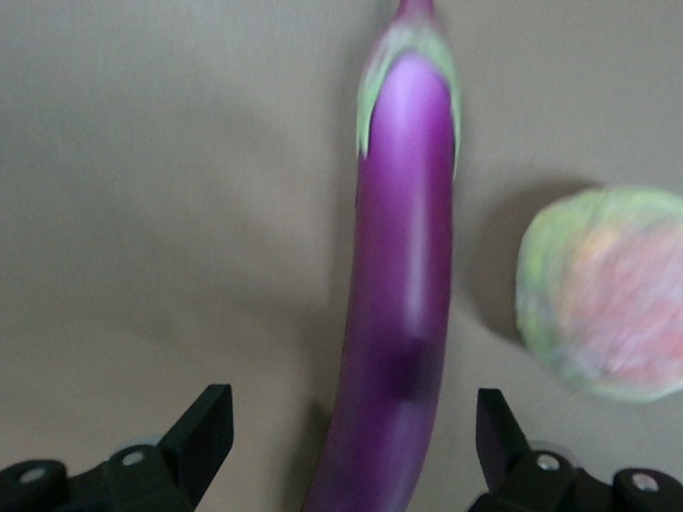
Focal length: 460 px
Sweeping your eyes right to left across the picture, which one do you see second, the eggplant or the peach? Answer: The eggplant.
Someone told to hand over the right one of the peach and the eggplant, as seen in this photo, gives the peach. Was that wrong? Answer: No.
